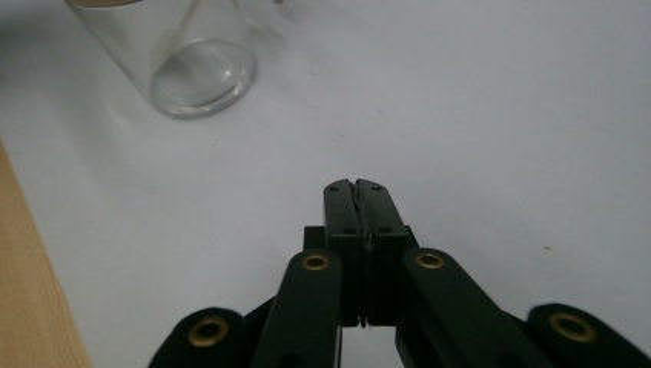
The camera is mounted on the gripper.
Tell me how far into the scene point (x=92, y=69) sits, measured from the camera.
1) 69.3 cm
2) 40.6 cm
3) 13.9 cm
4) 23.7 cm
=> 4) 23.7 cm
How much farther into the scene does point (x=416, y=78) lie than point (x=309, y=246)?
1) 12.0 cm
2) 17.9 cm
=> 1) 12.0 cm
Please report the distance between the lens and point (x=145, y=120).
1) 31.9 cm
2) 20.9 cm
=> 2) 20.9 cm
